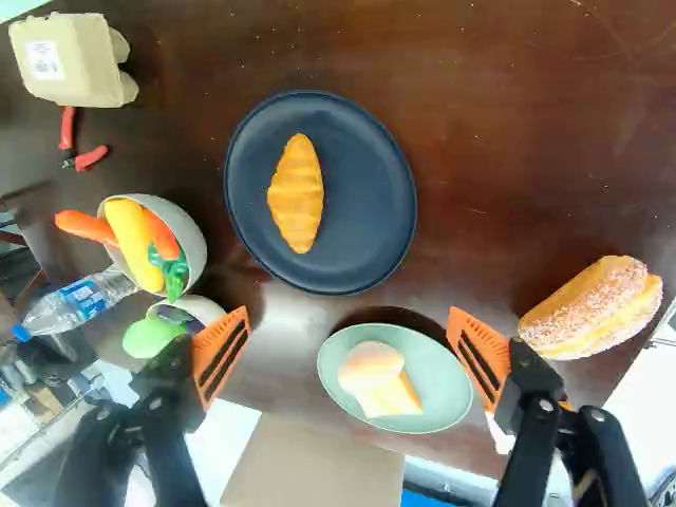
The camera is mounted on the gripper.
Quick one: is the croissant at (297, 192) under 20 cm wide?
yes

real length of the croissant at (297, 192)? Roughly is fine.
Roughly 14 cm.

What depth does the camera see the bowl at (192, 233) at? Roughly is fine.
Approximately 36 cm.

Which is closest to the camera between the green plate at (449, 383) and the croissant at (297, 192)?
The croissant, it seems.

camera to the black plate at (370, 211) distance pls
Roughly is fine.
31 cm, roughly.

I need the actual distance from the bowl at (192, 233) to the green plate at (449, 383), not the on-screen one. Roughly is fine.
45 cm or so.

